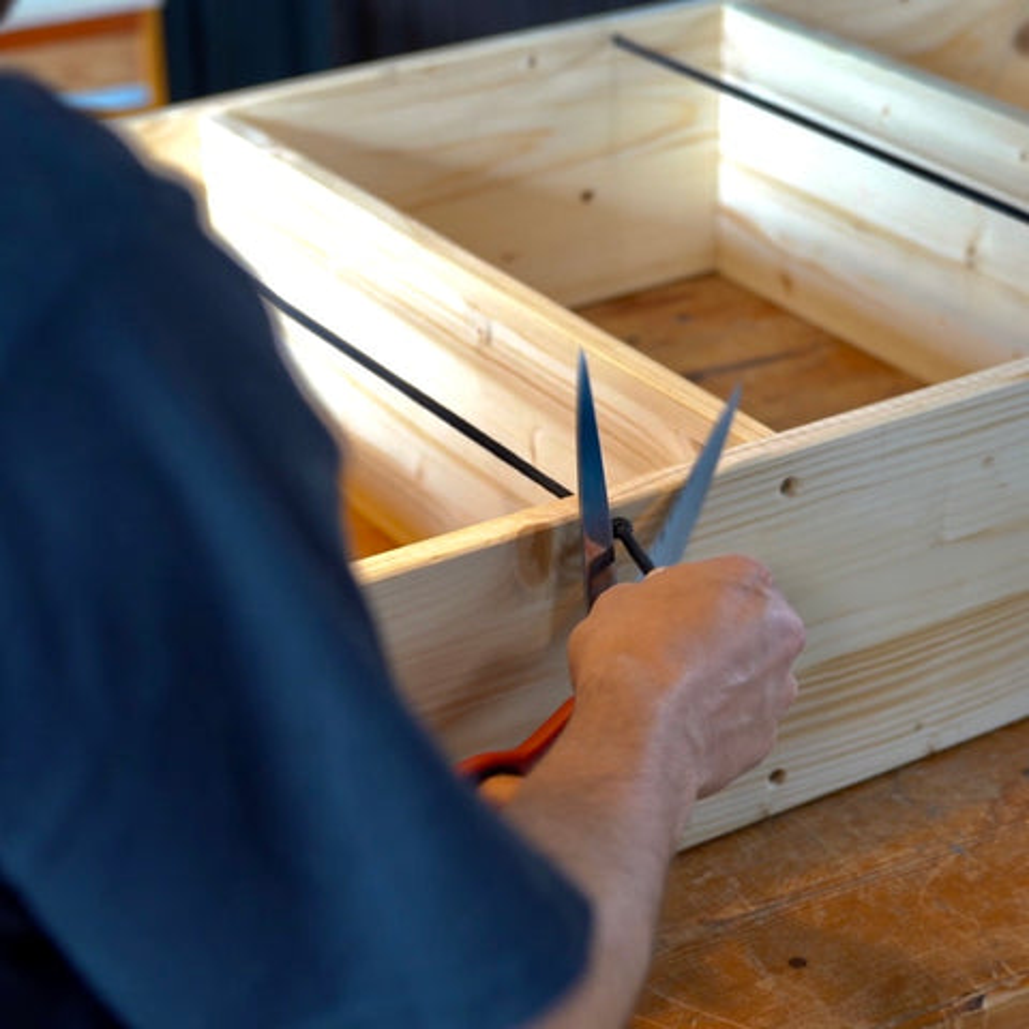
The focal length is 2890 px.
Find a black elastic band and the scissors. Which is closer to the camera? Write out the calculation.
Black elastic band: at (414, 395), depth ≈ 136.8 cm
Scissors: at (603, 556), depth ≈ 115.2 cm
Depths: 115.2 < 136.8
Answer: scissors
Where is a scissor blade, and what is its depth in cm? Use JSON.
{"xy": [592, 496], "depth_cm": 114.3}
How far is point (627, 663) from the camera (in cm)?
102.5
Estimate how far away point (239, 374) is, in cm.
79.2
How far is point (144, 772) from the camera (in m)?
0.78
